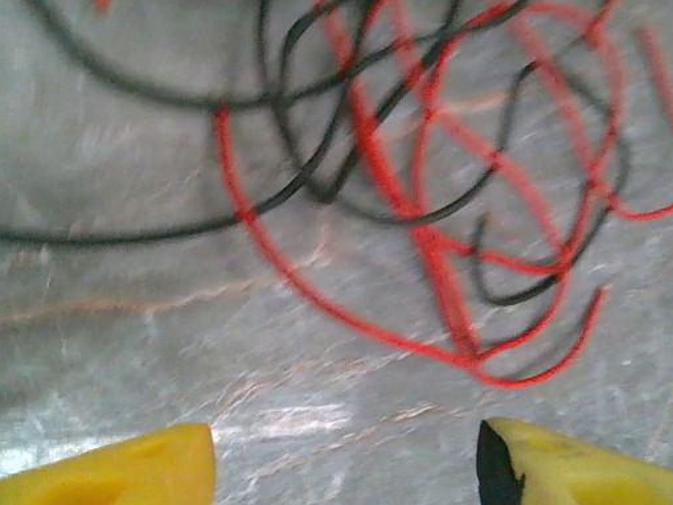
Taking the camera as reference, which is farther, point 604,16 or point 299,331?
point 604,16

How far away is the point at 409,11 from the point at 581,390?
0.187 m

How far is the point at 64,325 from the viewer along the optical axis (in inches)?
5.38

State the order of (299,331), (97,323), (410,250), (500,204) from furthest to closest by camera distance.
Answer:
(500,204), (410,250), (299,331), (97,323)

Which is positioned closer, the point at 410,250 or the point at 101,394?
the point at 101,394

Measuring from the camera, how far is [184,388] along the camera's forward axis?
0.503ft

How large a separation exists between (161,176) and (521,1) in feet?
0.521

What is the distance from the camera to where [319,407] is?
176 mm

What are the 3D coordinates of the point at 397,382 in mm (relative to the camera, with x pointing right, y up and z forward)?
(22, -48, 191)

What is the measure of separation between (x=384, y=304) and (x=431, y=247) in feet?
0.089

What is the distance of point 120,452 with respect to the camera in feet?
0.257

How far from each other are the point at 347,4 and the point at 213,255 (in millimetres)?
94

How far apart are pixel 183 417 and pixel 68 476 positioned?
0.272 feet

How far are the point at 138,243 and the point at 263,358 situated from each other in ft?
0.172

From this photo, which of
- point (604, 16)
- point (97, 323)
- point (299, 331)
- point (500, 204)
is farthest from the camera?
point (604, 16)

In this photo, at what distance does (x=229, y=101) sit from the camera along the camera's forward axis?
0.504 feet

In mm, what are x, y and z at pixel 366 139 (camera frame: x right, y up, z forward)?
(10, 37, 172)

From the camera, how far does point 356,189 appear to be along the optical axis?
178 millimetres

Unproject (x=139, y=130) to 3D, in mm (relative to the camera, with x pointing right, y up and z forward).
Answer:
(-54, 34, 143)

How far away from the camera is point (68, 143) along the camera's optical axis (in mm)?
134

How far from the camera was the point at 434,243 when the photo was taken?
191mm

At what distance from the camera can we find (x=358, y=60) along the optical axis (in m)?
0.173

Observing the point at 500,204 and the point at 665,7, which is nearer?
the point at 500,204
